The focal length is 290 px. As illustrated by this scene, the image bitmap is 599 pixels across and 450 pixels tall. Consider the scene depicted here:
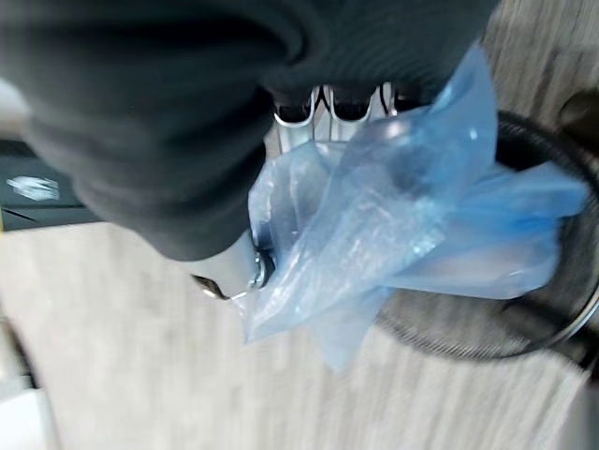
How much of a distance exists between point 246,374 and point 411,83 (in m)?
0.89

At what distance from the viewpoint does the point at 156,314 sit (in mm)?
1048

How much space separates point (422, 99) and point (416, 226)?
4.5 centimetres

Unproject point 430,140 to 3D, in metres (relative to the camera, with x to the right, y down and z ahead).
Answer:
(0.051, -0.035, 0.106)

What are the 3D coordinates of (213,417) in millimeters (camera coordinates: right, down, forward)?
(-240, 581, 955)

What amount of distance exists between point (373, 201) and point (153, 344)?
1.20m

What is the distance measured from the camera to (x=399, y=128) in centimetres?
10.4

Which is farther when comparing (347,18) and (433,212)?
(433,212)

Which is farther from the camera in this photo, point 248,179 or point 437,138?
point 437,138

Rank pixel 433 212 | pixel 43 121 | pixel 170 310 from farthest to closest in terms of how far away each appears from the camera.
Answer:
pixel 170 310 > pixel 433 212 > pixel 43 121

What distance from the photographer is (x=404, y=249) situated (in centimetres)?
11.5

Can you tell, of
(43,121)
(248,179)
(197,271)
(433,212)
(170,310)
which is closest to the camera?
(43,121)

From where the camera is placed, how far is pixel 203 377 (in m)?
0.95

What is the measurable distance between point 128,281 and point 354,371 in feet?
2.99

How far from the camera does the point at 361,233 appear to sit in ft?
0.38

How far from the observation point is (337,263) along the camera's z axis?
0.12 metres

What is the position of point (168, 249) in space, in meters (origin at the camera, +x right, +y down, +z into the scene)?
(-0.031, 0.003, 0.076)

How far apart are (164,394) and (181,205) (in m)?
1.30

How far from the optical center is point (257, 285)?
4.93 inches

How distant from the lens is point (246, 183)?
6.6cm

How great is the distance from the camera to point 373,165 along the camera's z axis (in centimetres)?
11.2

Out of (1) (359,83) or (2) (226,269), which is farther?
(2) (226,269)
